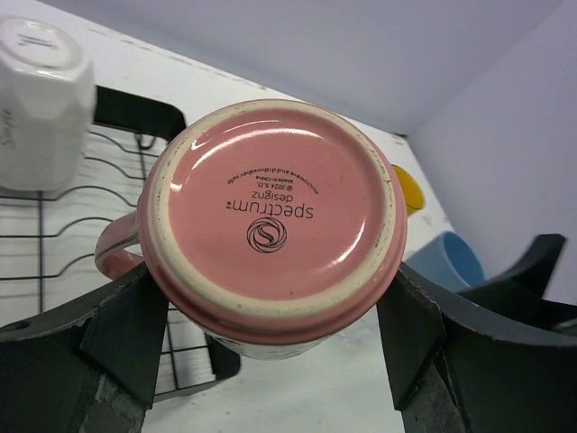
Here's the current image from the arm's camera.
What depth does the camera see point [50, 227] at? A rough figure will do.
305 mm
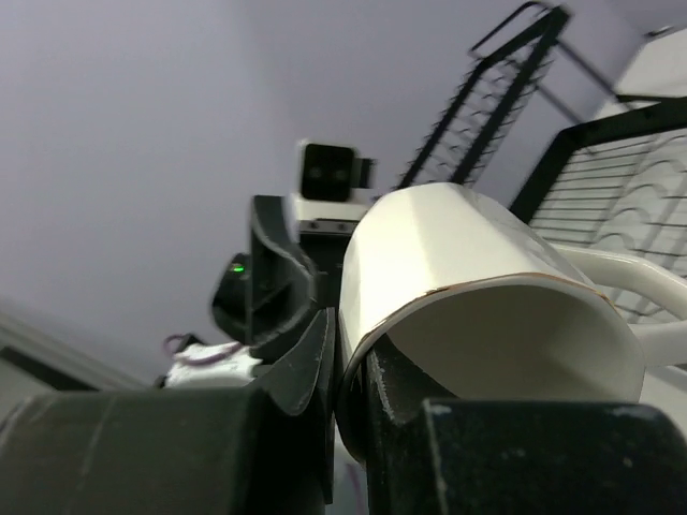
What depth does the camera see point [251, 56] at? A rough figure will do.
679 mm
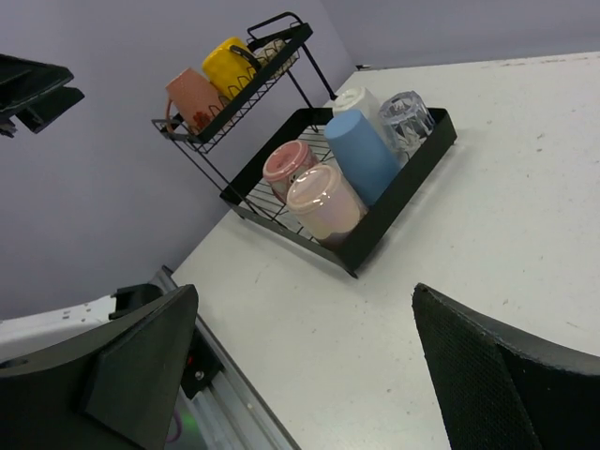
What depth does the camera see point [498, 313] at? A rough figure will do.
393 mm
